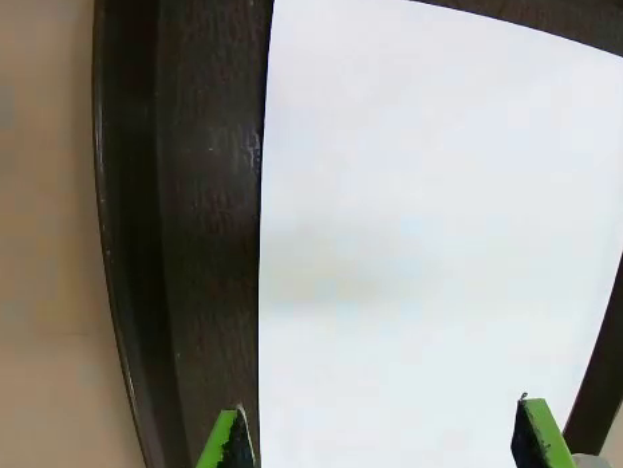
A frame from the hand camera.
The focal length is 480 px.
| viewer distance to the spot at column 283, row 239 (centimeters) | 19.6 |
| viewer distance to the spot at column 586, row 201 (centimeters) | 23.0 |
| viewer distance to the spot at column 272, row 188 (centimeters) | 18.8 |
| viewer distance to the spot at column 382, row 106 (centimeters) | 18.8 |
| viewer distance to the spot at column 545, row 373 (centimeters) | 26.7 |
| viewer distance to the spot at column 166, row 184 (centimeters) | 17.7 |
